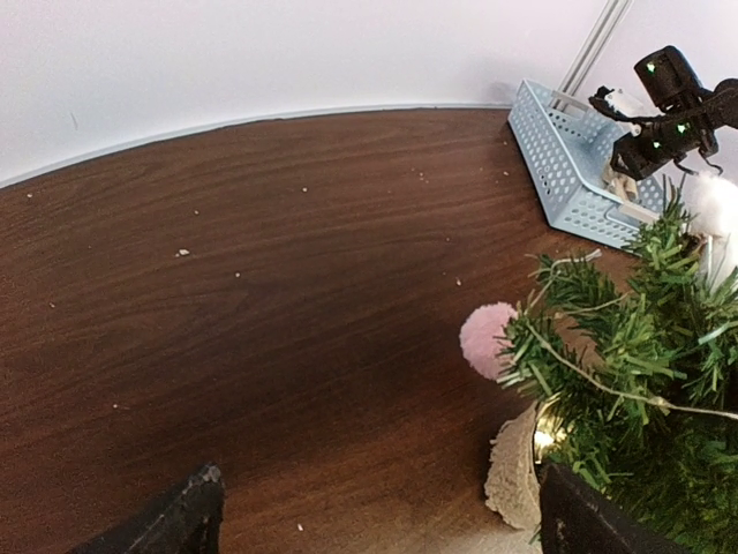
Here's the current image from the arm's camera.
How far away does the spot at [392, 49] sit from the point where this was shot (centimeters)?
46.9 cm
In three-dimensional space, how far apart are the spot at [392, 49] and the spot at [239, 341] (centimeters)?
43.6 cm
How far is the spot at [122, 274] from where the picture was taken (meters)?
0.278 m
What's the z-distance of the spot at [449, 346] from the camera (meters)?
0.320 m
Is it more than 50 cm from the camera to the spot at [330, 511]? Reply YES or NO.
NO
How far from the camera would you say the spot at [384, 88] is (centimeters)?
52.2 cm
